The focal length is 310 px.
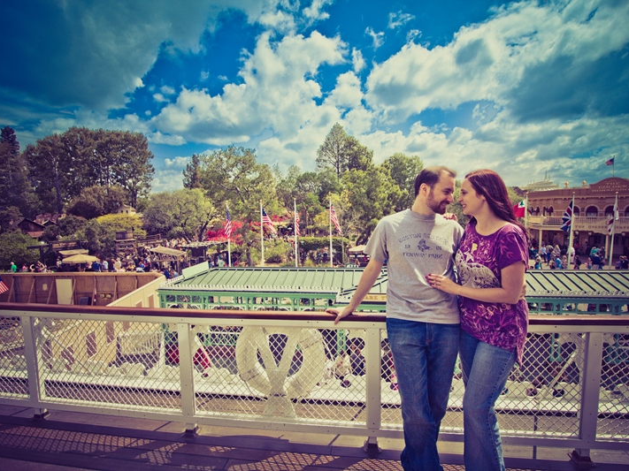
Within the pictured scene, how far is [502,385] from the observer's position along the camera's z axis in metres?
1.59

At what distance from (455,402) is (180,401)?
2215mm

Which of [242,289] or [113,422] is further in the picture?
[242,289]

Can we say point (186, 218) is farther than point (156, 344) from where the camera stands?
Yes

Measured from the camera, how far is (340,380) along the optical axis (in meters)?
2.36

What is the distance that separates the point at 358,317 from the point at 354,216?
2710cm

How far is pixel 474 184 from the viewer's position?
1664mm

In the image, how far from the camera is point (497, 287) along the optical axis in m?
1.59

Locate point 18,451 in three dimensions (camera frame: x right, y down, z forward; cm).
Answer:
(-217, 159, 232)

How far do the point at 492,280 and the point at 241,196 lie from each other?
23.1 m

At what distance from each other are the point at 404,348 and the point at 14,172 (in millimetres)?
63277

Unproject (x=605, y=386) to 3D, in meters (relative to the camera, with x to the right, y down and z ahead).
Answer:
(2.16, 1.12, 2.25)

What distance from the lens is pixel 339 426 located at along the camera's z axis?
224cm

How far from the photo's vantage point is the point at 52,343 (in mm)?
2740

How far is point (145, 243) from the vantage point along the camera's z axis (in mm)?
31648

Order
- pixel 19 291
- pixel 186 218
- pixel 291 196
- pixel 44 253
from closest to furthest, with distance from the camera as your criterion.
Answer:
pixel 19 291
pixel 44 253
pixel 186 218
pixel 291 196

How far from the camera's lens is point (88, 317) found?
8.31 feet

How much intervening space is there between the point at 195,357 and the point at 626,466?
3.12m

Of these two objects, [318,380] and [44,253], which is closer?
[318,380]

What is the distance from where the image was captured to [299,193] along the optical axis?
168 feet

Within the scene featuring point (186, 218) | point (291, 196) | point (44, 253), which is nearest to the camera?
point (44, 253)

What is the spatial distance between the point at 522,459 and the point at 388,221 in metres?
1.86

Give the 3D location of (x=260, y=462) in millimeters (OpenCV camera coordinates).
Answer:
(-364, 1547, 2112)
